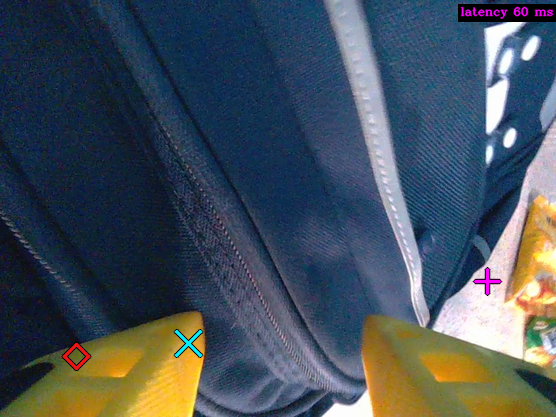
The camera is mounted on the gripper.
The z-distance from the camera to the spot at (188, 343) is 81 mm.
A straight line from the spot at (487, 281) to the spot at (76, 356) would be 437 mm long.
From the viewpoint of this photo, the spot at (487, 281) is 392 mm away.
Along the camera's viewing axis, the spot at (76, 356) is 67 mm out.
